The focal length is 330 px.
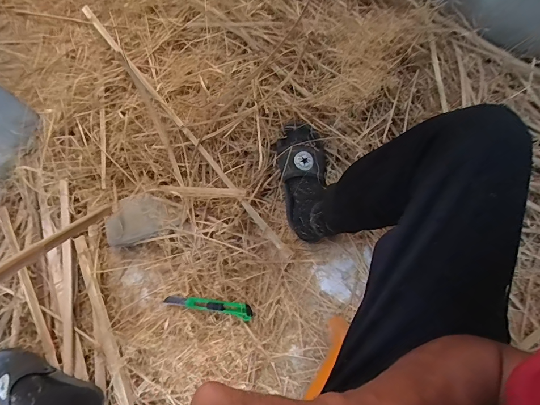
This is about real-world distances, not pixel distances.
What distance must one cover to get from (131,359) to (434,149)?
0.69m

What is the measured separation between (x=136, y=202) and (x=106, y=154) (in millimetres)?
145

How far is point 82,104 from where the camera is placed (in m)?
0.79

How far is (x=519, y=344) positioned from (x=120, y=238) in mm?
868

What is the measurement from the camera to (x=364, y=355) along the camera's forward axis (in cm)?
39.7

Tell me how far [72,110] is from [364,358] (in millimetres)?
812

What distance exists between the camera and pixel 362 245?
76.3 centimetres

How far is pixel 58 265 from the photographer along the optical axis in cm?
76.5

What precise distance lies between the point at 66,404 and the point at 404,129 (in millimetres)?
848

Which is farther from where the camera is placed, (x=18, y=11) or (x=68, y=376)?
(x=18, y=11)

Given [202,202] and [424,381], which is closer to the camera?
[424,381]

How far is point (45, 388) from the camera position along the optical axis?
2.005 feet

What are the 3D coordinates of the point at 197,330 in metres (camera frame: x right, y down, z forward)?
(-0.157, 0.275, 0.708)

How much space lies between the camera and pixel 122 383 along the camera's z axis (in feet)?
2.23

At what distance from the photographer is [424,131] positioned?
15.71 inches

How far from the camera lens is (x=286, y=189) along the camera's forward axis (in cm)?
75.1

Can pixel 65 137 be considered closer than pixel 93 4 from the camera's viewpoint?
Yes

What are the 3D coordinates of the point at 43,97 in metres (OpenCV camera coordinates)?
(-0.590, -0.274, 0.857)

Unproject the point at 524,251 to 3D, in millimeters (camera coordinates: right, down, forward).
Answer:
(576, 111, 743)

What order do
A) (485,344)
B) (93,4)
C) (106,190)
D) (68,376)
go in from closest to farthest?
1. (485,344)
2. (68,376)
3. (106,190)
4. (93,4)

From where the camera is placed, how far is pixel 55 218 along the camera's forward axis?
0.78 meters

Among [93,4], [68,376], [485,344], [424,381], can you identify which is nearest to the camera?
[424,381]

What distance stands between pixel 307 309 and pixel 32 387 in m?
0.55
